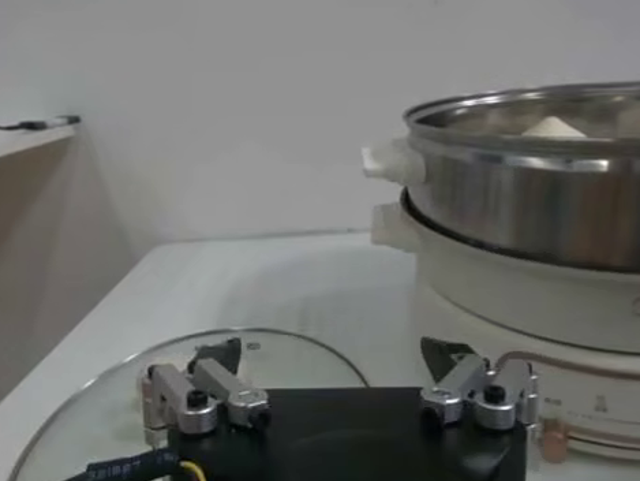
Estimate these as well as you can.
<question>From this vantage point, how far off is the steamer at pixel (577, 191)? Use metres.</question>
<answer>~0.242m</answer>
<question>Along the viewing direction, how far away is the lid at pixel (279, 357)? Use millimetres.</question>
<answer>~434mm</answer>
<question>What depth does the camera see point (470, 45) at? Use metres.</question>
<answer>~0.619m</answer>
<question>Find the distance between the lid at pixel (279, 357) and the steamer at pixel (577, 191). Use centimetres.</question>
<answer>~29.6cm</answer>
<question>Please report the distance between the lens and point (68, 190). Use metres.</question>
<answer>~0.733m</answer>
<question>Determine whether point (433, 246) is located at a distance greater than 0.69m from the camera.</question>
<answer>No</answer>
